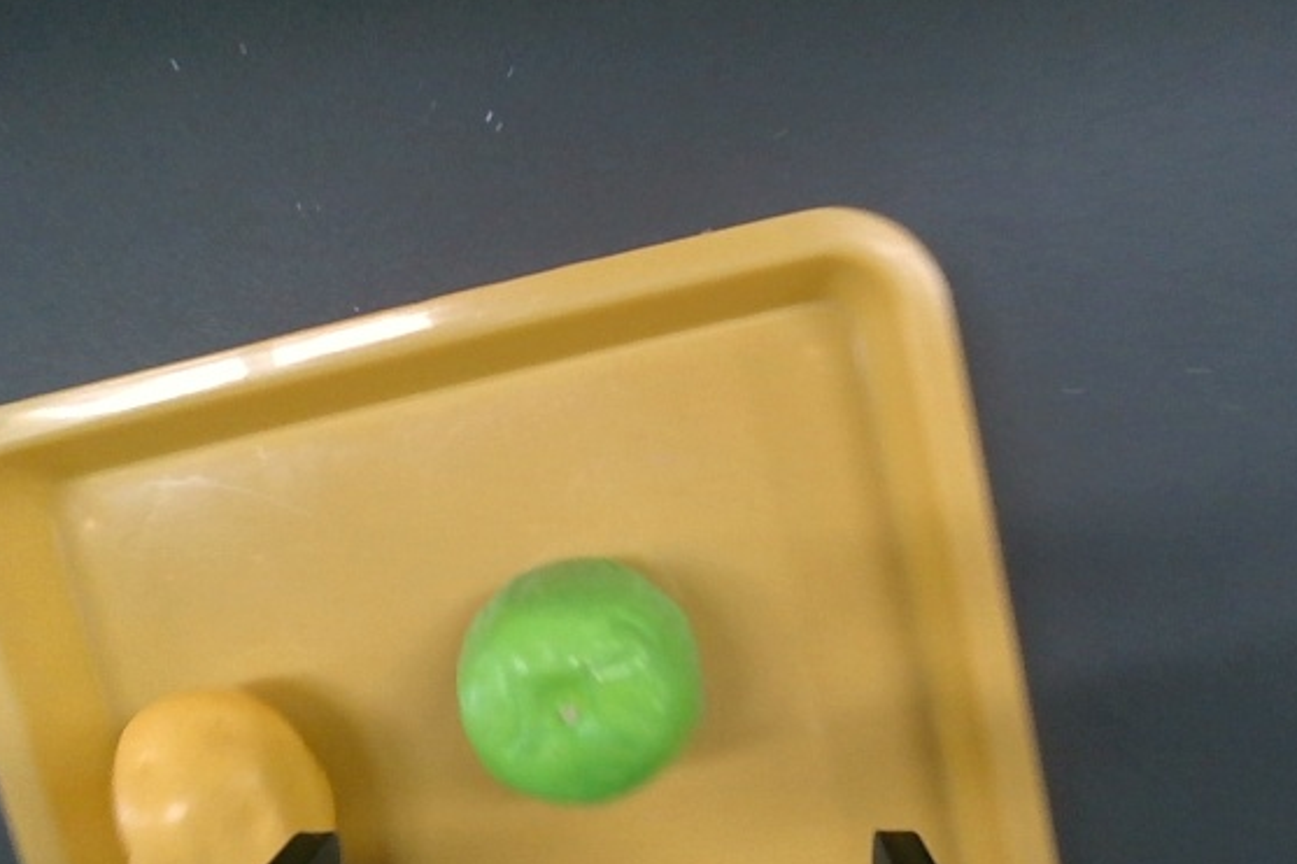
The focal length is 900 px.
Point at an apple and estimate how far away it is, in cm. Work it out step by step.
Pixel: (578, 681)
Edges: (469, 735), (690, 625)
Apparent size = sqrt((690 - 469)**2 + (735 - 625)**2) = 247 px
Physical size ~ 6.7 cm
Depth = focal length * physical size / apparent size = 900 * 6.7 / 247 = 24.4 cm
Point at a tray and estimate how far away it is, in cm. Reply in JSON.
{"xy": [879, 404], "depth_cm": 30.1}
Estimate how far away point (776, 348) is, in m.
0.304
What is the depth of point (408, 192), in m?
0.297
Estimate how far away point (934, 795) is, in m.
0.317
